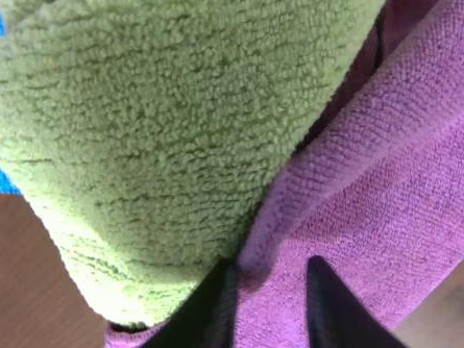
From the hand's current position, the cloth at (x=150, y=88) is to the left.
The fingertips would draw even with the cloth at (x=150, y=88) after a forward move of 0.3 inches.
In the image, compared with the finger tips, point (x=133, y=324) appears lower.
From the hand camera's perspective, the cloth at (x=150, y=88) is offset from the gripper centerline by 2.1 inches up.
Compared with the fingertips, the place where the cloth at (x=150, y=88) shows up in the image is higher.
